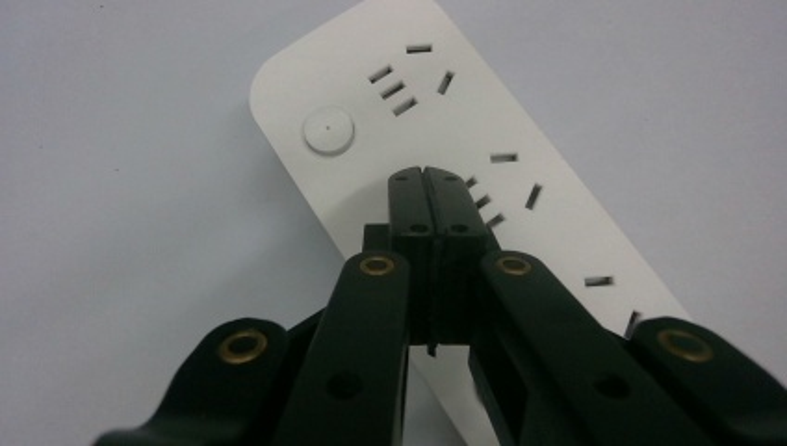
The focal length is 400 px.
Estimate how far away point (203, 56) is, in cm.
15.7
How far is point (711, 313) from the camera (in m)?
0.14
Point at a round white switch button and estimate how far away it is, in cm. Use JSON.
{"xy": [329, 131], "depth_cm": 11.5}
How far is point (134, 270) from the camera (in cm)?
14.0
